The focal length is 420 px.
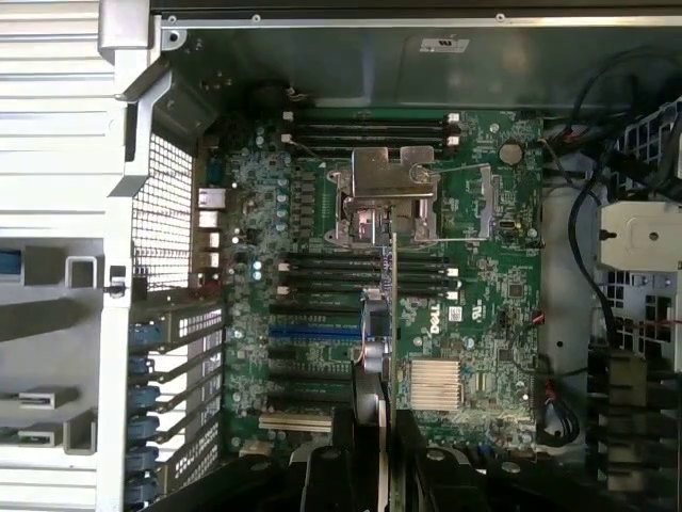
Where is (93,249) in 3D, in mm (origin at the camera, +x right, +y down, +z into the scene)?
(-246, -12, 415)

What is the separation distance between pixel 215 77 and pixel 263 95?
5.4 cm

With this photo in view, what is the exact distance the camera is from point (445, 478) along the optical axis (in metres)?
0.087

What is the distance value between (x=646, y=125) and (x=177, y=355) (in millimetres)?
409

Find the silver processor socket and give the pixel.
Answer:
[383,195]

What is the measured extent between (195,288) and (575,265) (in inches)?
13.27

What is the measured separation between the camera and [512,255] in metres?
0.378

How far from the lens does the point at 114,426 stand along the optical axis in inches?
9.50

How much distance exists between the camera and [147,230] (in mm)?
270

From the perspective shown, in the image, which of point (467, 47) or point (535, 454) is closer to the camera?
point (467, 47)

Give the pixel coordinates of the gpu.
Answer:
[389,310]

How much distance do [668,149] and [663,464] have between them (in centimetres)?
22.3

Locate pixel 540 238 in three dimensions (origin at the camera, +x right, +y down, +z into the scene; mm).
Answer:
(180, -20, 375)

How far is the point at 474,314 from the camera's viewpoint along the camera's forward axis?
14.93 inches

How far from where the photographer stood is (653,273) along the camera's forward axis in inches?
12.44

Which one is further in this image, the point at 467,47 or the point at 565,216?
the point at 565,216

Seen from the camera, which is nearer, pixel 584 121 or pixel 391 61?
pixel 391 61

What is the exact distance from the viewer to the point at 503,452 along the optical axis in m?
0.375

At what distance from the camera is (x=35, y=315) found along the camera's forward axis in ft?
1.214
